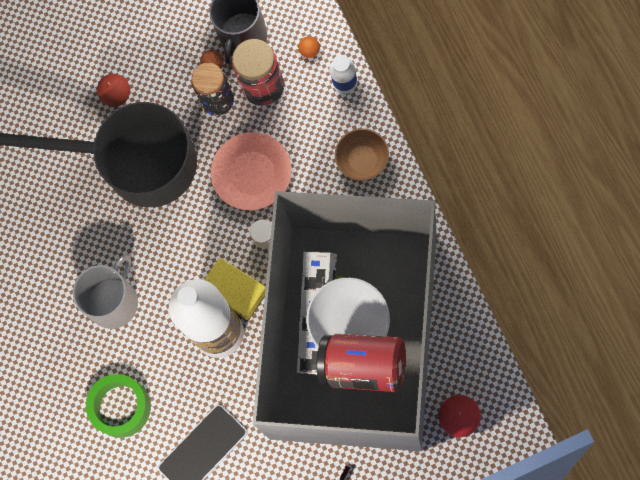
The distance from the camera to the mug at x=106, y=295 is two hundred fifty-six centimetres.
In this image, the depth of the cylinder at x=261, y=233 is roughly two hundred fifty-three centimetres.
Comparing pixel x=542, y=350 with the bowl at x=361, y=154, the object at greater depth is pixel x=542, y=350.
